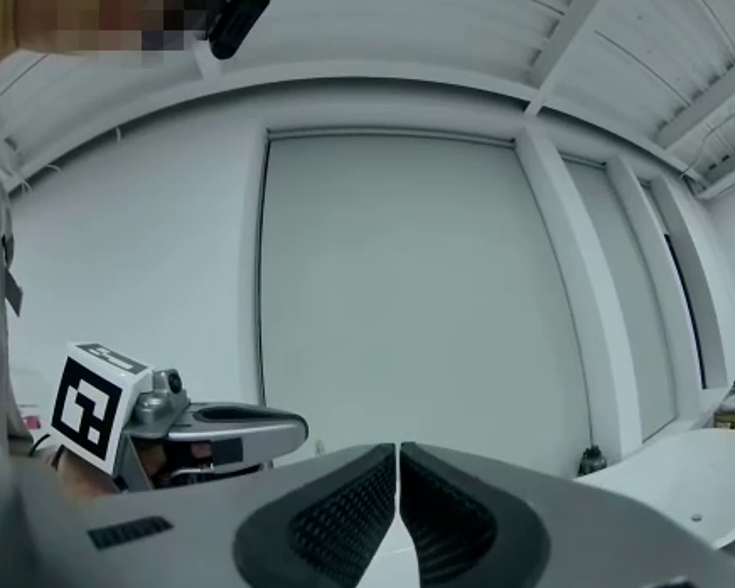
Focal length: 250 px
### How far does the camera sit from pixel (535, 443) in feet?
3.0 feet.

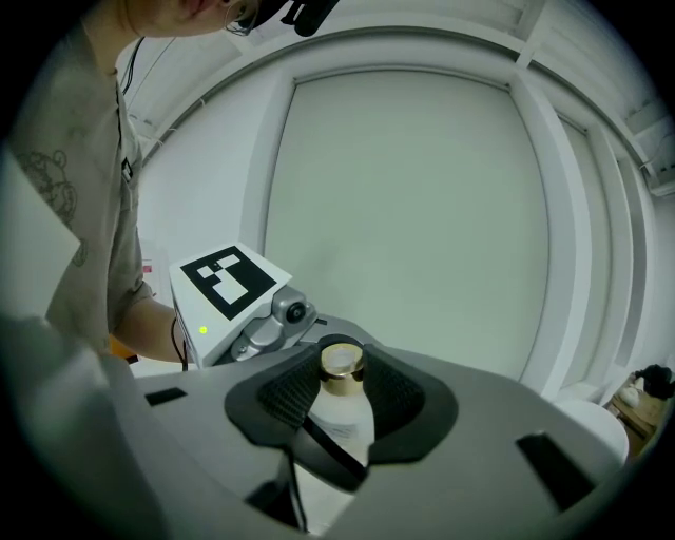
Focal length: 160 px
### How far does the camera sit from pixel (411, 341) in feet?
2.1 feet.

